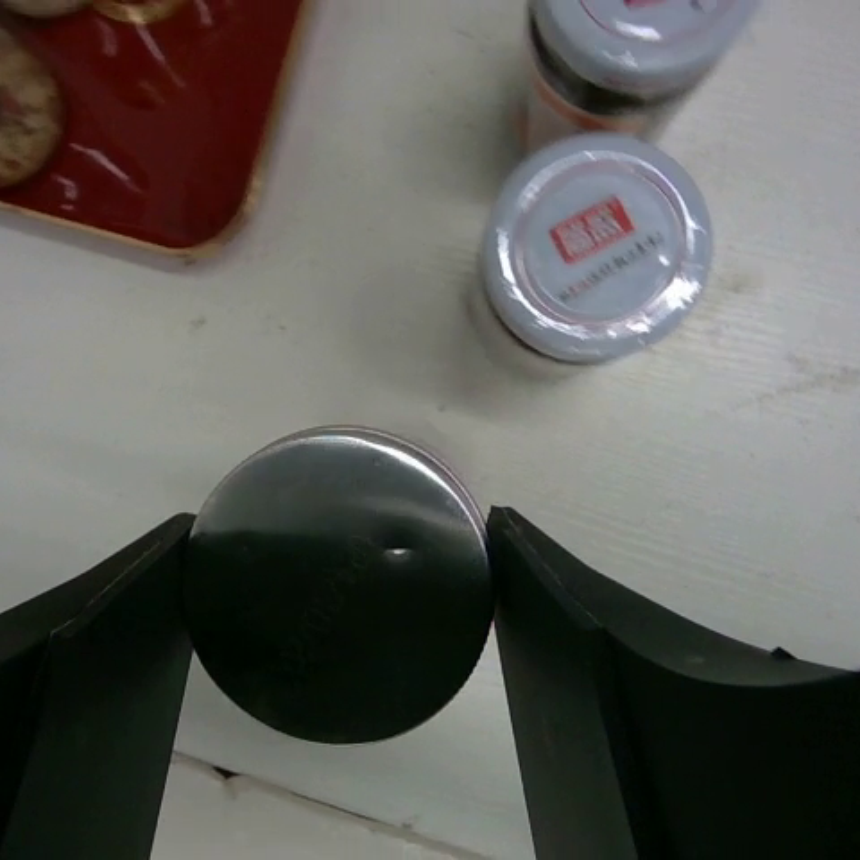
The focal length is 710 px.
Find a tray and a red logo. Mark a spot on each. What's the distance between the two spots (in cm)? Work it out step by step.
Tray: pixel (176, 97), depth ≈ 29.7 cm
Red logo: pixel (602, 224), depth ≈ 18.9 cm
Offset in the image plane ≈ 16.8 cm
Depth offset = 29.7 − 18.9 = 10.8 cm
Total distance = √(offset in the image plane² + depth offset²) = √(16.8² + 10.8²) = 20.0 cm
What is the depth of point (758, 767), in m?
0.051
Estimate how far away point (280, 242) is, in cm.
29.6
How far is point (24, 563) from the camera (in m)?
0.311
